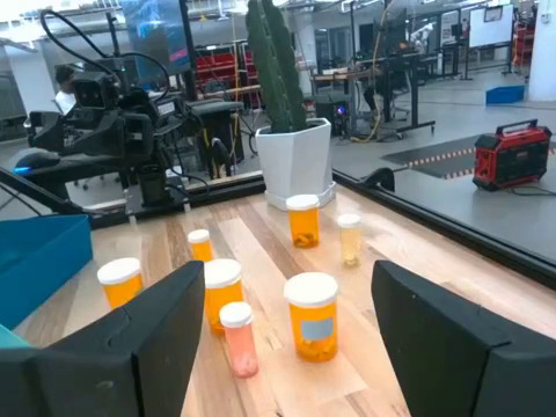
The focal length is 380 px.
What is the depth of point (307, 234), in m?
0.53
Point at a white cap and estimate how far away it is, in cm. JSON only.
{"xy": [312, 287], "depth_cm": 31.7}
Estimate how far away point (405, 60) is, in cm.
439.3
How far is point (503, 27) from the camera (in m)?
4.67
